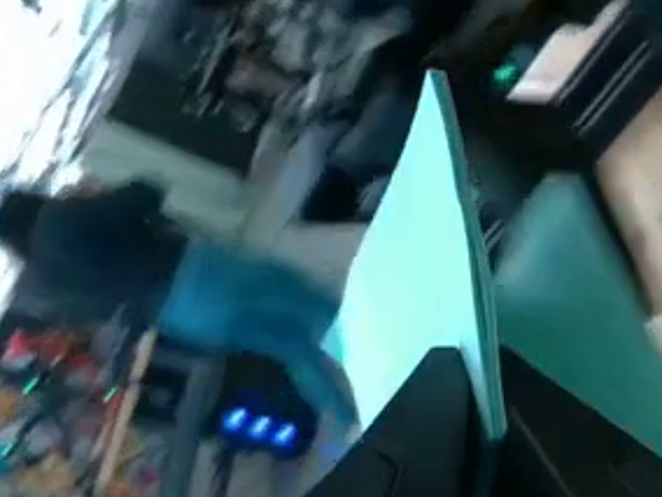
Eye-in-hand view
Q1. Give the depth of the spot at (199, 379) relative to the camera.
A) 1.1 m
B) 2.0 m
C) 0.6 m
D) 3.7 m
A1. D

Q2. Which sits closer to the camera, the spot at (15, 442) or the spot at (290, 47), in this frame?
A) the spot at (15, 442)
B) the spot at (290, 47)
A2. A

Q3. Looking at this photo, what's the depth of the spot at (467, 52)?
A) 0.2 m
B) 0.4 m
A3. A

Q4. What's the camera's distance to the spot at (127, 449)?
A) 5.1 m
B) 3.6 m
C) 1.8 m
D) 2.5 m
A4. B

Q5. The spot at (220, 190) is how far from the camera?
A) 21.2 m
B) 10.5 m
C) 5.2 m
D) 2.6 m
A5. C

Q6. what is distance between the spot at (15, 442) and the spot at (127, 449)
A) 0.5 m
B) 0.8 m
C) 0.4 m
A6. A

